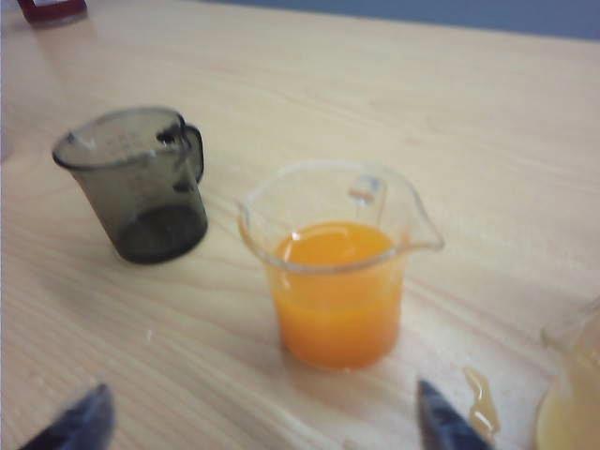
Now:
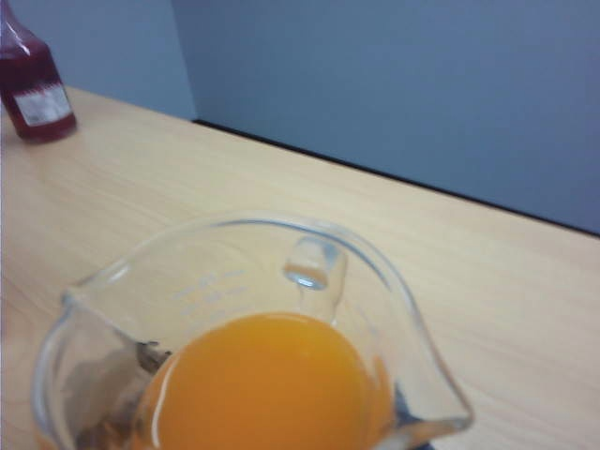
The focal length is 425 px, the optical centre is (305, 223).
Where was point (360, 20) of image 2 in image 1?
out of view
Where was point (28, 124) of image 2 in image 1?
[35, 4]
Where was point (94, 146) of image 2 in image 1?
[103, 25]
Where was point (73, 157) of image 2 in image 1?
[82, 34]
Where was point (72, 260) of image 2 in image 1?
[83, 100]
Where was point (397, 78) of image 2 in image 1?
out of view
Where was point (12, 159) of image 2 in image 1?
[21, 40]
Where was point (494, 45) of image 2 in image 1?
out of view
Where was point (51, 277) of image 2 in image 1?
[61, 113]
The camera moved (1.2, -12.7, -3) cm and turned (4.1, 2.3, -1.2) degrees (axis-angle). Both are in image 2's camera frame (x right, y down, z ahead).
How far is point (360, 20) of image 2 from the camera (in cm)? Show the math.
Match in image 1: out of view, so can't triangulate
Depth by eye ≈ 146.3 cm
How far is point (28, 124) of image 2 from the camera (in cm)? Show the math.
Match in image 1: (35, 4)
Lens distortion: small
With the camera's turn undone = (35, 4) rotated by (-4.1, -2.3, 1.2) degrees = (25, 30)
Parallax in y = 30 − 124 = -94 px
Pixels from centre = 30 − 223 = -193 px
Depth = (focal length × move down − pixels from centre × move ahead) / parallax = (425 × (-12.7) − (-193) × (-3)) / (-94) = (-5397.5 − 579) / (-94) = -5976.5 / (-94) = 63.6 cm
